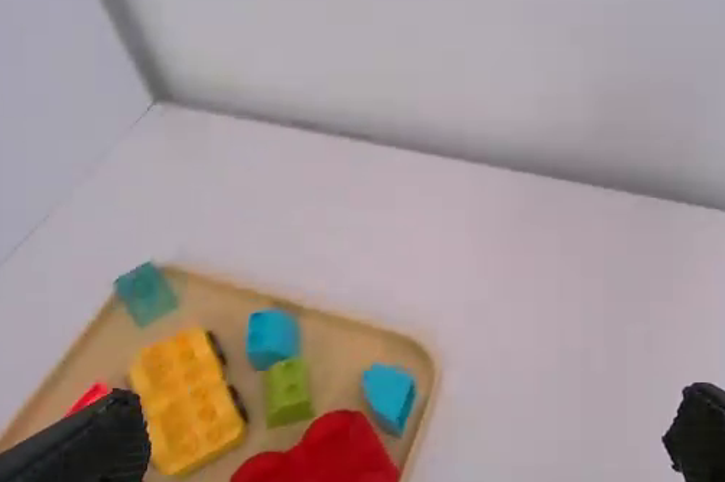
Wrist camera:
> Which is closest to the gripper fingers — the yellow wheeled block near column 182, row 399 or the teal block near column 148, row 293?
yellow wheeled block
> Is the target, the blue block near column 273, row 336, left or right of where the fingers are?
left
> How far must the arm move sideways so the gripper is aligned with the green block near column 291, row 393? In cm, please.
left 7.6
> Depth of the green block near column 291, row 393 from the viewer? In cm, please. Number only.
36.3
> 15 centimeters forward along the gripper axis — would that still leave it short of the blue block near column 273, row 336? Answer yes or no.
Yes.
